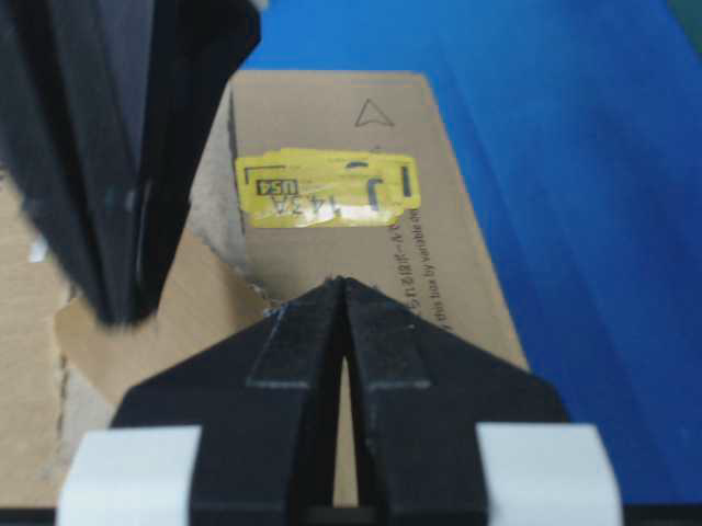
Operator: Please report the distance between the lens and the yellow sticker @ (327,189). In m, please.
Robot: The camera is 0.240 m from the yellow sticker @ (327,189).
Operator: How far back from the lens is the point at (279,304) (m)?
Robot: I'd say 0.209 m.
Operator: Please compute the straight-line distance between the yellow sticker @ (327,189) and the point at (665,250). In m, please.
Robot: 0.213 m
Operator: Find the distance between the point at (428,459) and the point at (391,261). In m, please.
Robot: I'd say 0.157 m.
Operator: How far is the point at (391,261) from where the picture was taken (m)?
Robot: The point at (391,261) sits about 0.224 m away.
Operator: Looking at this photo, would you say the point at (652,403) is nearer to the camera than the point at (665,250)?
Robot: yes
